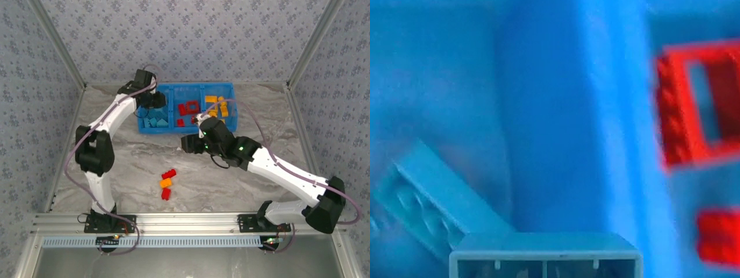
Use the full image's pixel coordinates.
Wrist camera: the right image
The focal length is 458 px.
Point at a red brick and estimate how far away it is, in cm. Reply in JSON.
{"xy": [733, 235], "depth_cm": 24.8}
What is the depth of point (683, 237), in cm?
27.0
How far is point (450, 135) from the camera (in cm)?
23.5
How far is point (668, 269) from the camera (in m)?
0.14
